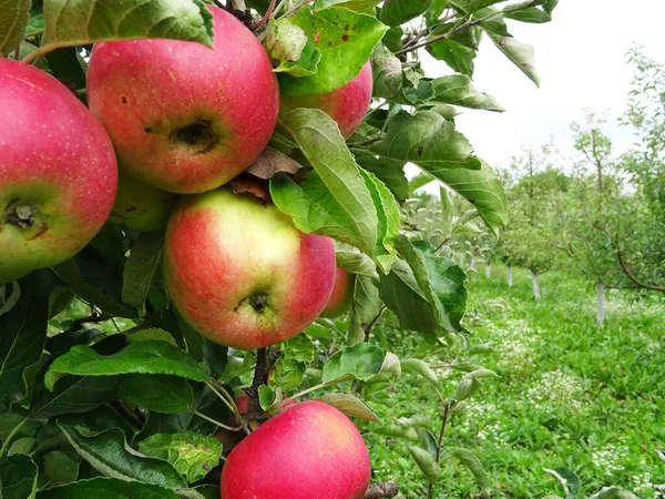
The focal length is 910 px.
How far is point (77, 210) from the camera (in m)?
0.361
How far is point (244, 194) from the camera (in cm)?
43.2
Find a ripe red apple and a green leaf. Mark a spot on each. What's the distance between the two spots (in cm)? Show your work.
Ripe red apple: at (185, 105), depth: about 37.6 cm
Green leaf: at (128, 363), depth: about 40.9 cm
Gap across the image: about 11.5 cm
Depth gap = 40.9 - 37.6 = 3.3 cm
Distance = sqrt(gap across the image^2 + depth gap^2) = sqrt(11.5^2 + 3.3^2) = 12.0 cm
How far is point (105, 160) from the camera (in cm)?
36.6
